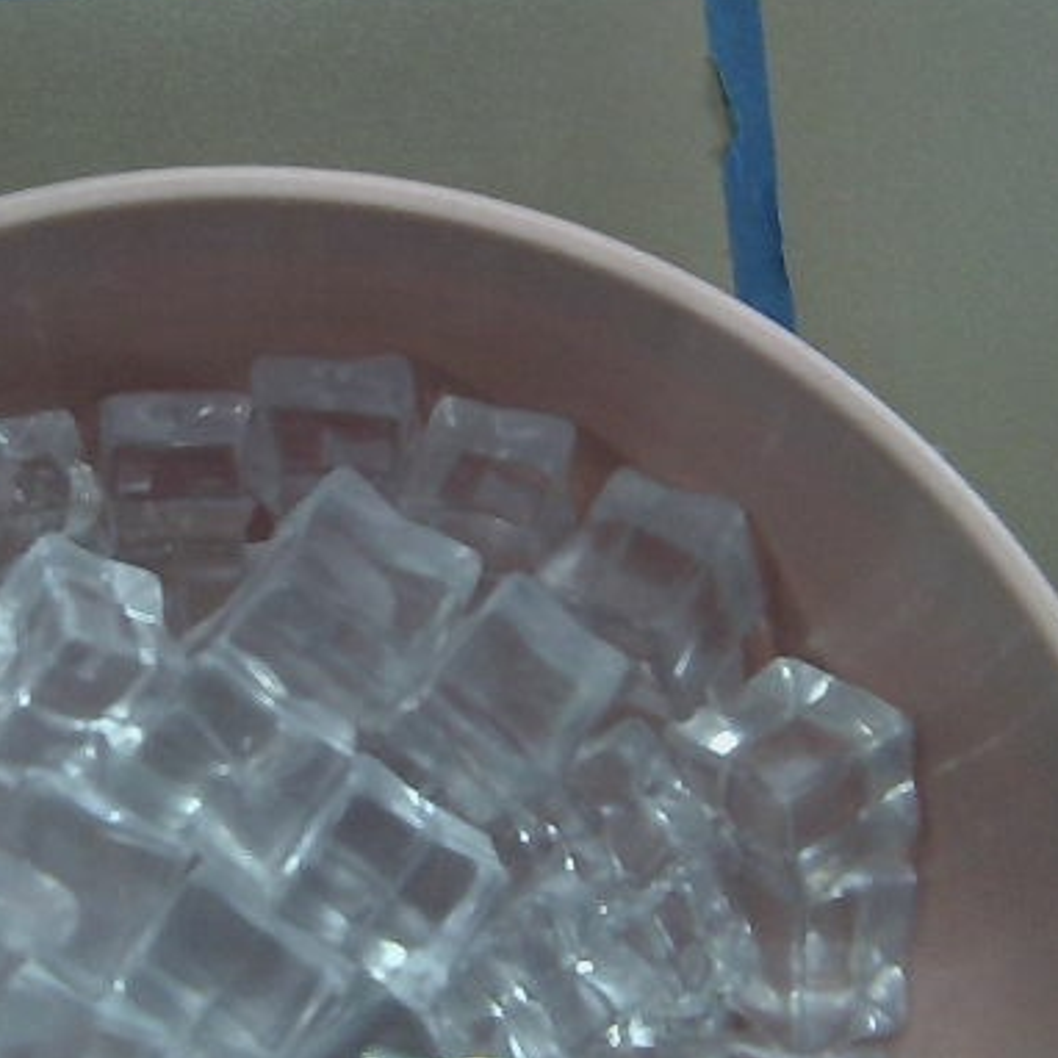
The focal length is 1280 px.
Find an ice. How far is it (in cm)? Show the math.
Position in the image: (325, 411)
Edges: (247, 436), (411, 436)
Apparent size = 411 - 247 = 164 px
Real size ~ 2.3 cm
Depth = focal length * real size / apparent size = 1280 * 2.3 / 164 = 18.0 cm
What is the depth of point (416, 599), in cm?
17.0
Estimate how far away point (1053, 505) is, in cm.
23.1
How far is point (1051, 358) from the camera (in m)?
0.23
